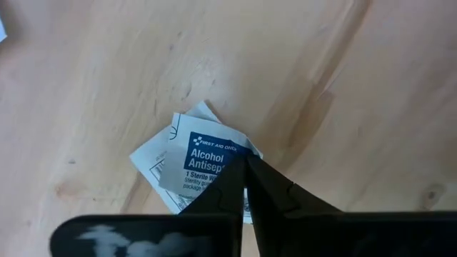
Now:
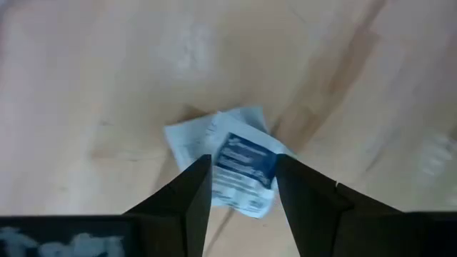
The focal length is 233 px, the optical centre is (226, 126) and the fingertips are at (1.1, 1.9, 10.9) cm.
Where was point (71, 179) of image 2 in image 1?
[36, 214]
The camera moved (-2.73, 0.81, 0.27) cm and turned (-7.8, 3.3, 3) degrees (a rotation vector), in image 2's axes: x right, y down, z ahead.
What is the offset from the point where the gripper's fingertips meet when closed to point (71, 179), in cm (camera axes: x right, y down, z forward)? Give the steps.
Same point in image 1: (36, 214)
Lens distortion: small
Without the rotation = (36, 214) rotated by (7.8, -3.3, -3) degrees = (26, 193)
Shift in x = 26 − 71 = -45 px
Pixels from centre = 26 − 226 = -200 px
Depth = (focal length × move right − pixels from centre × move ahead) ÷ shift = (233 × (-2.73) − (-200) × 0.27) ÷ (-45) = (-636.09 − (-54)) ÷ (-45) = -582.09 ÷ (-45) = 12.9 cm
Right of the camera ≈ -8.8 cm
Down from the camera ≈ 3.0 cm
Offset = (right, down, depth) − fingertips = (-8.8, 3.0, 12.9) − (1.1, 1.9, 10.9) = (-9.9, 1.1, 2.0) cm
Between the fingers? no
